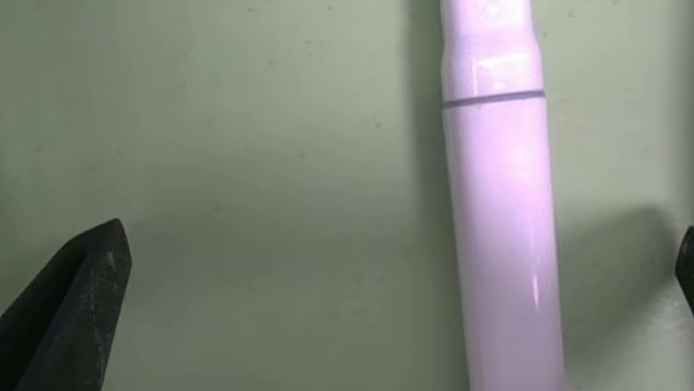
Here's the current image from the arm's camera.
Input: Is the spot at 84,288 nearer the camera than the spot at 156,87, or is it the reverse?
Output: The spot at 84,288
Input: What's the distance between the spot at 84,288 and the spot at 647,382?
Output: 4 inches
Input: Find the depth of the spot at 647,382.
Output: 5 inches
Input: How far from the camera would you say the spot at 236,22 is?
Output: 5 inches
